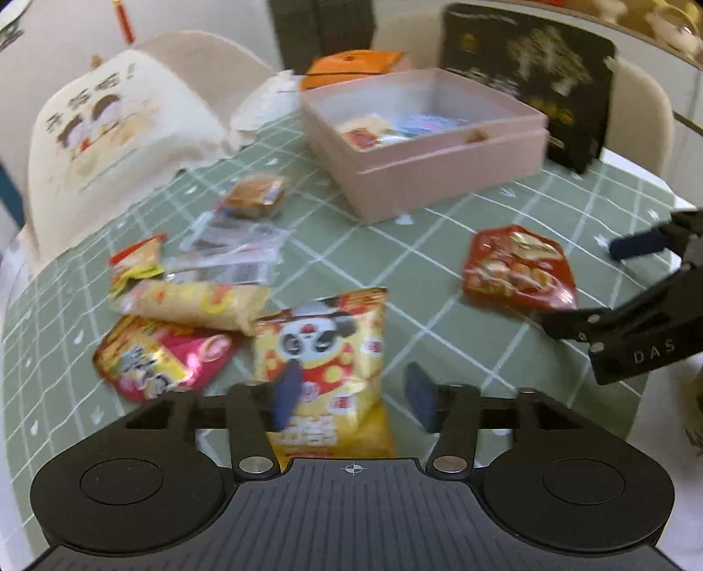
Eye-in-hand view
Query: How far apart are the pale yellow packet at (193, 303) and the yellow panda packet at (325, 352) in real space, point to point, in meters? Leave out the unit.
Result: 0.102
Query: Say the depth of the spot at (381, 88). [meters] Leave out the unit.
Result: 0.358
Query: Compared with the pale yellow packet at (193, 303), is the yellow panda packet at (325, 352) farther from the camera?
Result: Nope
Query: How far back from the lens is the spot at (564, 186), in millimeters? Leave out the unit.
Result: 270
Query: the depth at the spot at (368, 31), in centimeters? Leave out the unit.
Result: 116.7
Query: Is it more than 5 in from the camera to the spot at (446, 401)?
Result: Nope
